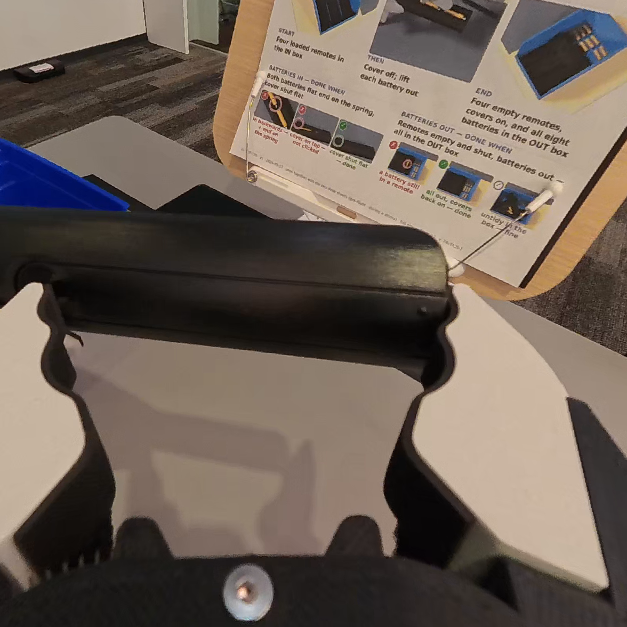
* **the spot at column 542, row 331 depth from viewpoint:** 20.9 in.
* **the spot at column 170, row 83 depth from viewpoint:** 102.6 in.
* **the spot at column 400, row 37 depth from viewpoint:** 13.0 in.
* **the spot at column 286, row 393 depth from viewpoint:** 16.4 in.
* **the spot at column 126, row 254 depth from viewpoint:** 4.6 in.
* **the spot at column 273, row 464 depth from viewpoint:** 14.5 in.
